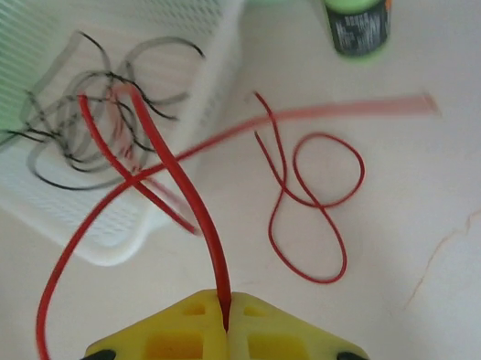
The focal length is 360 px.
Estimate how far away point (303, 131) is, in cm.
33.5
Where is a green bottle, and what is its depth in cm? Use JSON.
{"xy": [356, 8], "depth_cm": 24.6}
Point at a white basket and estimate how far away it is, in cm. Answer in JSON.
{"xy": [205, 82], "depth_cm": 26.3}
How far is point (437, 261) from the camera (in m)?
0.27
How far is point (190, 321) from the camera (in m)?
0.08
